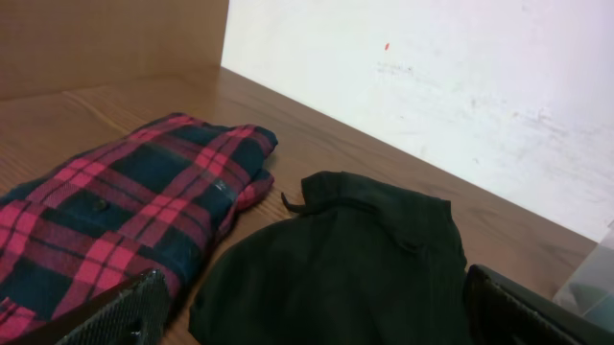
Q1. Camera view: the teal garment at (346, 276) left or right of the gripper?
A1. right

Q2. you're the gripper. is the red plaid shirt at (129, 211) less than 10 inches from your fingertips?
A2. yep

Q3. What forward distance along the gripper's axis separates the fingertips from the teal garment? Report lengths in inches.
A3. 4.6 inches

